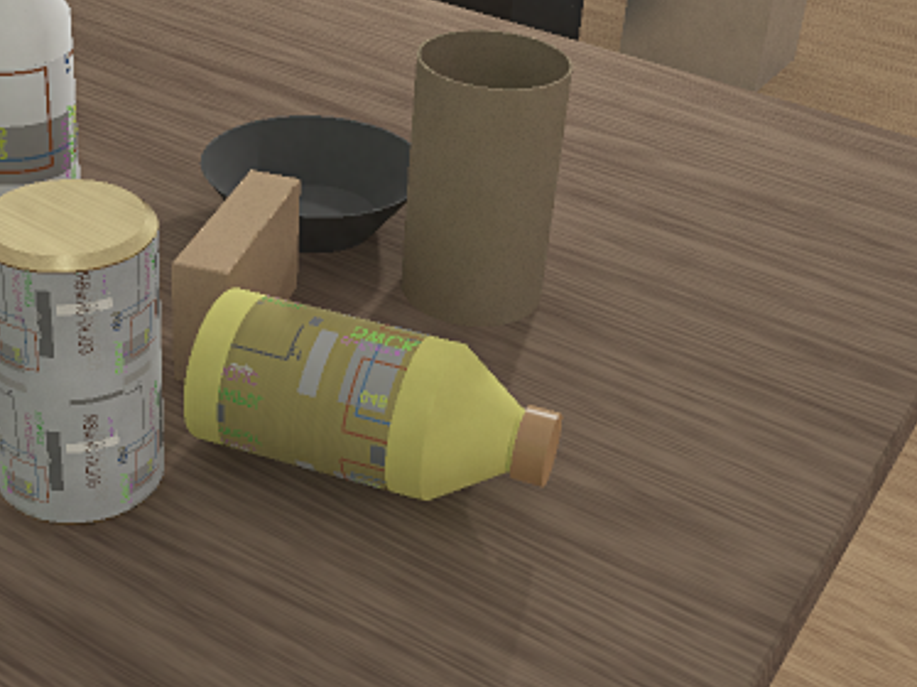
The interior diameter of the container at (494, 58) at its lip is 7.1 cm.
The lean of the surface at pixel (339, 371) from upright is 53°.
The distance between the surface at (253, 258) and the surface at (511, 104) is 13.5 cm.
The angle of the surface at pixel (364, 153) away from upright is 36°.
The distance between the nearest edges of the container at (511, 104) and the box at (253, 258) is 5.3 cm.
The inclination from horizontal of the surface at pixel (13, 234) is 1°.
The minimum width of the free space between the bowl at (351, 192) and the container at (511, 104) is 0.8 cm.
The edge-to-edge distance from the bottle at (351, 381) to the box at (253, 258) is 0.7 cm.
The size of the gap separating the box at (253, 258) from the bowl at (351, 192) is 0.8 cm.
